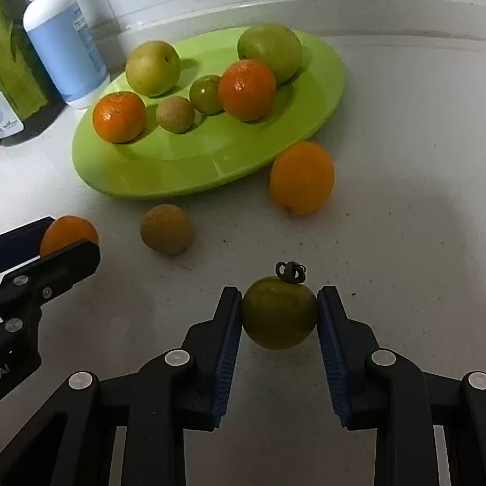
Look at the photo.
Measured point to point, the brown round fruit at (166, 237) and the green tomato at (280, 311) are 0.077 m apart.
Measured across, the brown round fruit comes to 0.028 m.
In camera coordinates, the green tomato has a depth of 0.109 m.
